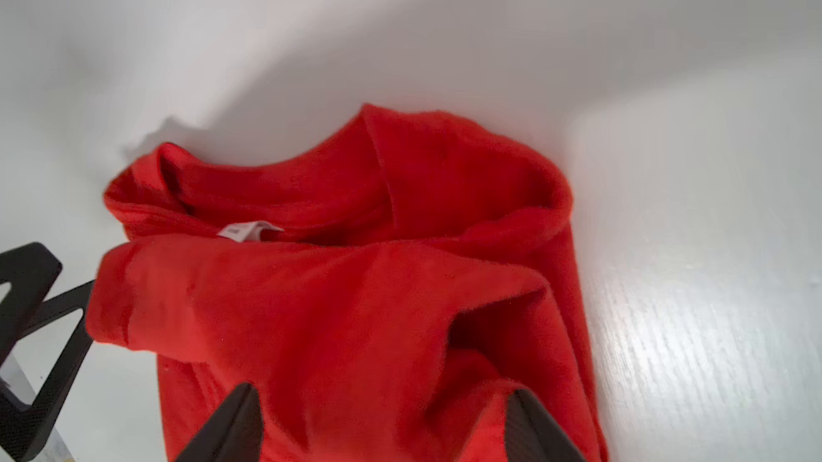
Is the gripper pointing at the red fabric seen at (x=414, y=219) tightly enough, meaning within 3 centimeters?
yes
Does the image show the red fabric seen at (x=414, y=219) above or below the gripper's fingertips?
above
